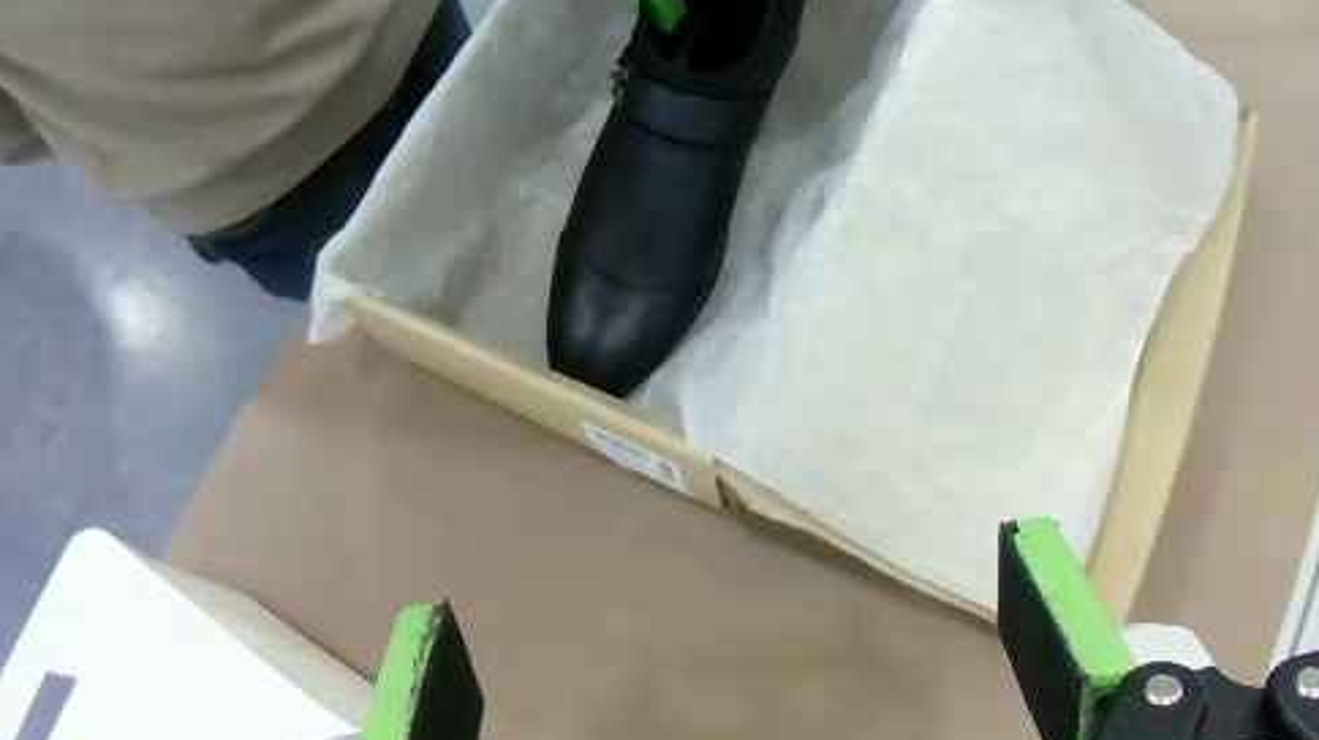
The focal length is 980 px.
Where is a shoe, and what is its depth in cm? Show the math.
Position in the image: (654, 205)
Endpoints: (605, 129), (742, 174)
Apparent size = sqrt((742 - 605)**2 + (174 - 129)**2) = 144 px
Actual size ~ 7.0 cm
Distance from the camera = focal length * actual size / apparent size = 980 * 7.0 / 144 = 47.6 cm
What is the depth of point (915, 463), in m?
0.389
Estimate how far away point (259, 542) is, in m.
0.525
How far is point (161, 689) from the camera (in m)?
0.448
